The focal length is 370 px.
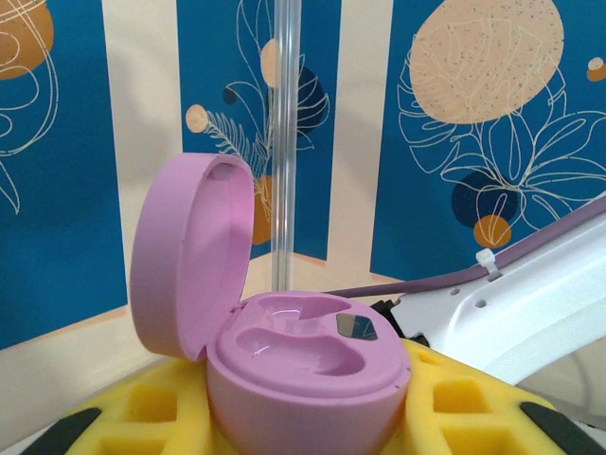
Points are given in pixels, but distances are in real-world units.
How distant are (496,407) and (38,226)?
23.02 inches

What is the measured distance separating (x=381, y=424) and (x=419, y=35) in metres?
0.752

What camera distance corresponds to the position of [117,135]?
1.850 ft

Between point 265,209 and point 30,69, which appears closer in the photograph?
point 30,69

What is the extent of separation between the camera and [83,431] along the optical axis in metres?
0.056

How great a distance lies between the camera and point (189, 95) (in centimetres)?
65.7

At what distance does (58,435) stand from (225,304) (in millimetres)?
40

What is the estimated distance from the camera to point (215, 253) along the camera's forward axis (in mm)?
92

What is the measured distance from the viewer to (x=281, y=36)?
2.664ft

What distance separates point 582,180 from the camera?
57.4 centimetres

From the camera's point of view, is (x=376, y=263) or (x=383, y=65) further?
(x=376, y=263)

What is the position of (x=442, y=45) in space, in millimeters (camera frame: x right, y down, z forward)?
(248, -322, 659)

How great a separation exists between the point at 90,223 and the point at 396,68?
0.600m

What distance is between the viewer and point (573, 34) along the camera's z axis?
0.555 m

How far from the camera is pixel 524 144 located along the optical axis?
2.008ft

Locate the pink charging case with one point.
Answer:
[303, 365]

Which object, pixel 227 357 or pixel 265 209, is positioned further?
pixel 265 209

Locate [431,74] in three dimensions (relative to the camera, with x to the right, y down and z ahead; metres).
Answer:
(0.234, -0.279, 0.677)
